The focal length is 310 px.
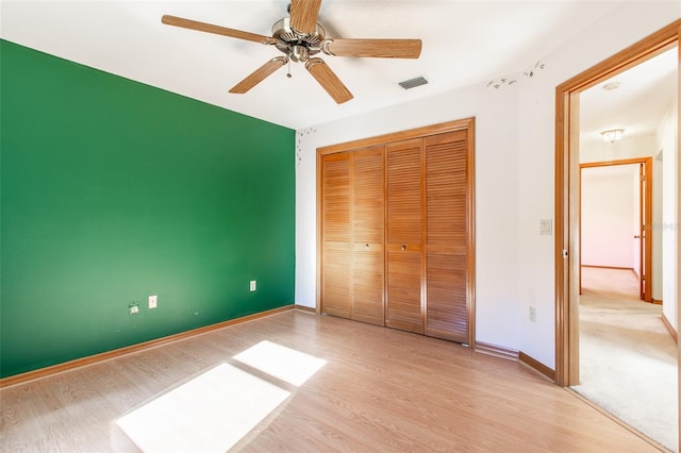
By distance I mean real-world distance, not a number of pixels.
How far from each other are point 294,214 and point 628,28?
3.48 metres

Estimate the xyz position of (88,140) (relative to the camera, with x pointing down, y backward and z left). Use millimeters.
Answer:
(-691, -2518, 2031)

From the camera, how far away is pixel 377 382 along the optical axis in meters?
2.23

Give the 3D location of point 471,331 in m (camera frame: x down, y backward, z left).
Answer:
(0.96, -2.86, -1.20)

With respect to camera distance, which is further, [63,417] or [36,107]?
[36,107]

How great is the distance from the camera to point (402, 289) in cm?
334

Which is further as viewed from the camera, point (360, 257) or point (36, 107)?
point (360, 257)

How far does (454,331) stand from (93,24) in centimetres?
366

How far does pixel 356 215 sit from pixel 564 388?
241 centimetres

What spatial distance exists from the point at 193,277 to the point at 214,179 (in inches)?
41.0

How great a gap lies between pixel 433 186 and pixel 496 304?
1.23 m

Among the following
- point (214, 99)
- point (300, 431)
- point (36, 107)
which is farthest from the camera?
point (214, 99)

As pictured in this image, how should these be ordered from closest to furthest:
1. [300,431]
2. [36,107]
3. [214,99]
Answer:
[300,431]
[36,107]
[214,99]

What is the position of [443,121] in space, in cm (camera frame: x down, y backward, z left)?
(-102, -304, -100)

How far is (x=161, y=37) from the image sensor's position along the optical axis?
2137 millimetres

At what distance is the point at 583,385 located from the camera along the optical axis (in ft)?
7.08

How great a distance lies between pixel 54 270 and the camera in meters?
2.34

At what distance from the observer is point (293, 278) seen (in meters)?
4.23

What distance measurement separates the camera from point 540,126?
7.90 ft

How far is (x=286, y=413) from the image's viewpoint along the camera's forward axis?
73.0 inches

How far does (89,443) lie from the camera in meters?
1.60

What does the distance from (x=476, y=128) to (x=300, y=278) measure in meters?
2.75

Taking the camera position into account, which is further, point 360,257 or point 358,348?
point 360,257
